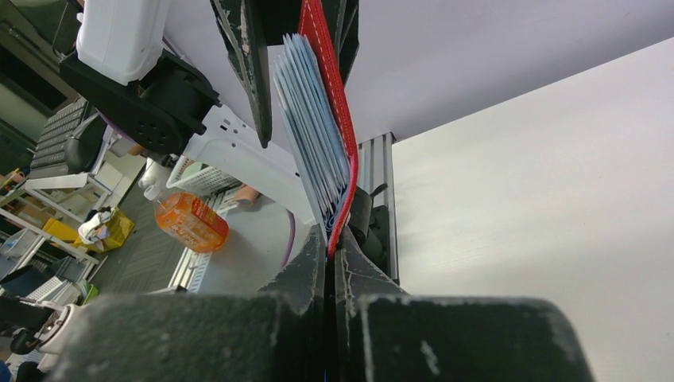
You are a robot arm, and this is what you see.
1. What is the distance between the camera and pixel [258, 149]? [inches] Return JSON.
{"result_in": 16.1}
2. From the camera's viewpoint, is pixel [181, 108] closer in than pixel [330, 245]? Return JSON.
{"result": false}
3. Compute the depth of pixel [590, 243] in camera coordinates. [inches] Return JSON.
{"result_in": 16.1}
